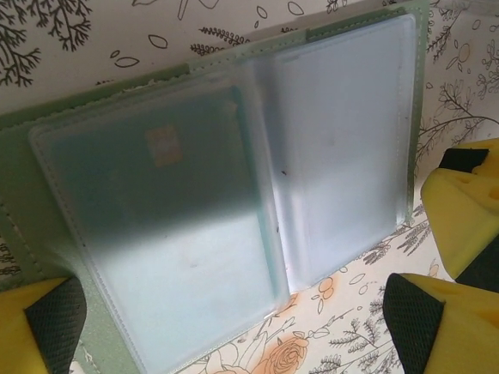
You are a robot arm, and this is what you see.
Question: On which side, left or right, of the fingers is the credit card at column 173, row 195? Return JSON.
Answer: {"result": "left"}

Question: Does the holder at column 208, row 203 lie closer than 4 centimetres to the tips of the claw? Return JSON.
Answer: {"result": true}

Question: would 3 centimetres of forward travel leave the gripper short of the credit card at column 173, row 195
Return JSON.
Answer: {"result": false}

